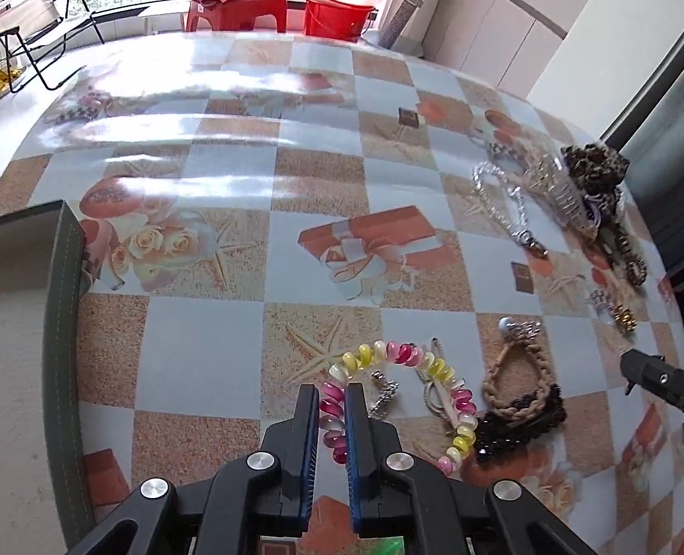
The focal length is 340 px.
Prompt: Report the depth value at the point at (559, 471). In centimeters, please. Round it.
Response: 17

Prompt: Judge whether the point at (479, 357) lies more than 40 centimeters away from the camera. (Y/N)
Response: N.

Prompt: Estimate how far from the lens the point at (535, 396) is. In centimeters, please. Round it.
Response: 18

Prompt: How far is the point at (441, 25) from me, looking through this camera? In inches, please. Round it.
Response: 50

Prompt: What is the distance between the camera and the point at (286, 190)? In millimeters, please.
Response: 227

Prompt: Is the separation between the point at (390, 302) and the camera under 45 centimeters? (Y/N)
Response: Y.

